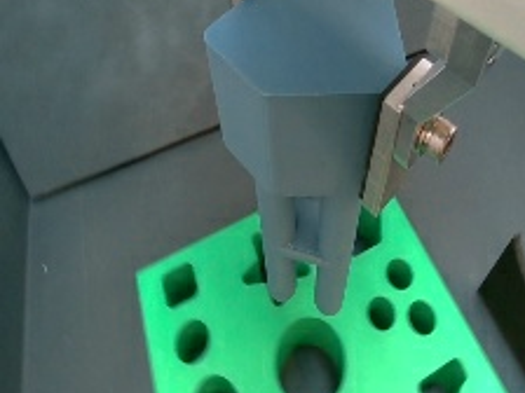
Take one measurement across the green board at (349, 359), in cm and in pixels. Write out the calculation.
Actual span: about 24.6 cm
Opposite edges: (153, 376), (480, 349)
Apparent span = sqrt((480 - 153)^2 + (376 - 349)^2) = 328 px
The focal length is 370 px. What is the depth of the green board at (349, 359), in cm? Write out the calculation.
Distance = focal length * actual span / apparent span = 370 * 24.6 / 328 = 27.8 cm
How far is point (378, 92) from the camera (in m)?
0.117
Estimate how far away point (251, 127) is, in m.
0.137
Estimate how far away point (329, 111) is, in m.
0.122
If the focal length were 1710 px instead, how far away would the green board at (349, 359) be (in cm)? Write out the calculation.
Distance = focal length * actual span / apparent span = 1710 * 24.6 / 328 = 128.2 cm
